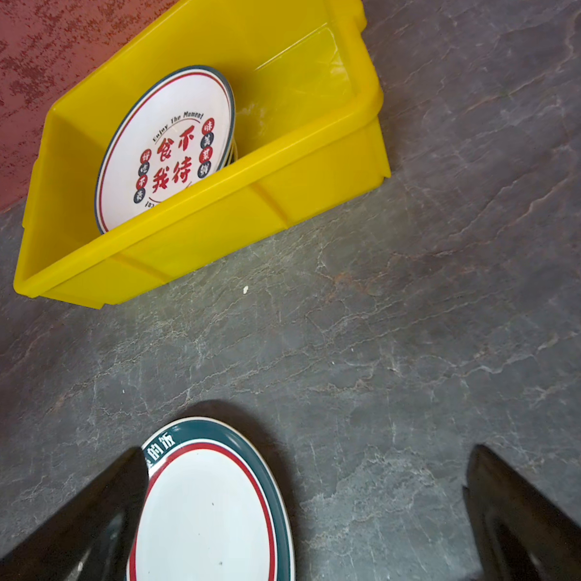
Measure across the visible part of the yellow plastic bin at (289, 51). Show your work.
Real size ≈ 24.8 cm
Edge pixels: (138, 36), (235, 250)
Size in the image = √((235 - 138)² + (250 - 36)²) = 235 px
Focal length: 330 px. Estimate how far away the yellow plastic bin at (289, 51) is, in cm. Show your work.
Distance from the camera = focal length × real size / size in the image = 330 × 24.8 / 235 = 34.8 cm
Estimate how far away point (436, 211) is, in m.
0.259
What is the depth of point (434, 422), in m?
0.218
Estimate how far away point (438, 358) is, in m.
0.228
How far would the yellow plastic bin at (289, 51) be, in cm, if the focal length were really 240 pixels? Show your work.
Distance from the camera = focal length × real size / size in the image = 240 × 24.8 / 235 = 25.3 cm
